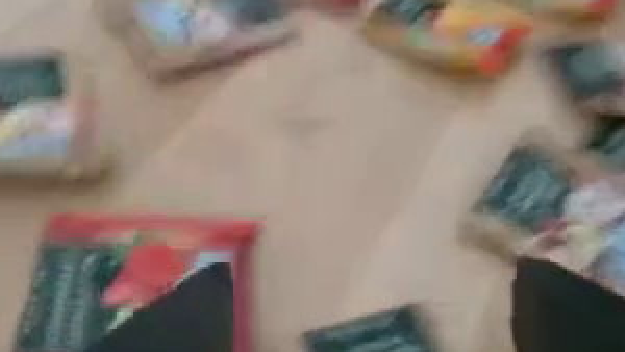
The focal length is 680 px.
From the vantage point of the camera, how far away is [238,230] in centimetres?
24.9

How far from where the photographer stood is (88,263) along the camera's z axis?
0.752 ft

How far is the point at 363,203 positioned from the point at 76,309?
114 mm

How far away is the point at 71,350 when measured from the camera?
211 millimetres

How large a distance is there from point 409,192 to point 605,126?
4.32 inches

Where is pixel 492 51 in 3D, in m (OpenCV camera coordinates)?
(0.087, -0.061, 0.326)

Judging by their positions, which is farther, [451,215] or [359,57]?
[359,57]

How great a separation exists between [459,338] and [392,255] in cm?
3.9

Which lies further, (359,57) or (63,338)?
(359,57)

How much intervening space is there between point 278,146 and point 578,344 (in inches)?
8.09

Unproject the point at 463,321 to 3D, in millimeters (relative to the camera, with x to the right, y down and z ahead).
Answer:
(54, 52, 242)

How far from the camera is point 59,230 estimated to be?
237mm

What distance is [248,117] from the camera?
289 mm

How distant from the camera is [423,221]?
0.877 ft

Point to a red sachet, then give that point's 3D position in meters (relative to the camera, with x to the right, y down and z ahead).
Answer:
[123, 290], at (-0.063, 0.038, 0.224)

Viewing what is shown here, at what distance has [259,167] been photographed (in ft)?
0.894

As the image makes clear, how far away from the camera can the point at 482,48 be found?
32.7cm

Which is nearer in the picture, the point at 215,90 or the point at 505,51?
the point at 215,90
